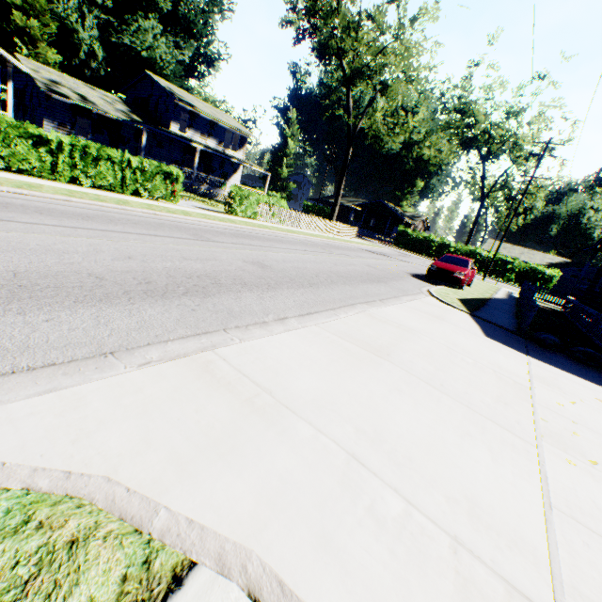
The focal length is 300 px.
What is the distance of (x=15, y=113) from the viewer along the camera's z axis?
27312 mm

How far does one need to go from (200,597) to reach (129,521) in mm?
510

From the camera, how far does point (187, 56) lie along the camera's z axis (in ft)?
134

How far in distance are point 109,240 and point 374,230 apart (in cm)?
5794

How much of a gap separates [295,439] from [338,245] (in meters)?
19.9

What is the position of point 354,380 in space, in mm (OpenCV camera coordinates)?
(638, 954, 3611)

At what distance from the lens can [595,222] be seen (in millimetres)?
62156

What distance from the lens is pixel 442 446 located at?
2.94 metres

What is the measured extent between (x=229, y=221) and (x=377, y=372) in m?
13.1

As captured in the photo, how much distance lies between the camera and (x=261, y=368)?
3326 millimetres

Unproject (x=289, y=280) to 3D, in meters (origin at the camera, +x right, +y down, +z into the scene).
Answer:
(-0.29, -0.51, 7.54)

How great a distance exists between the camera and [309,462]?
2260mm

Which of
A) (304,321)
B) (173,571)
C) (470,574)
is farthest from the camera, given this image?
(304,321)

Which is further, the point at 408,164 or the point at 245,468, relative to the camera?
the point at 408,164

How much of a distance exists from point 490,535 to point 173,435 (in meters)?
2.38

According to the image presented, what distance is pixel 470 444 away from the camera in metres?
3.11

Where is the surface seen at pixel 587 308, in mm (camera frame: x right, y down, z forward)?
(14154, 395, 14875)

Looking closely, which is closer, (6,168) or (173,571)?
(173,571)

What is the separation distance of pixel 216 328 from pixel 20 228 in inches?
187

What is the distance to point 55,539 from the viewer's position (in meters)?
1.38

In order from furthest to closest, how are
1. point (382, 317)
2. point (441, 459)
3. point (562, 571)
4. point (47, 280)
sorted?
point (382, 317), point (47, 280), point (441, 459), point (562, 571)

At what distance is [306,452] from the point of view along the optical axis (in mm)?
2340

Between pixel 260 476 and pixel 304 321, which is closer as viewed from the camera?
pixel 260 476
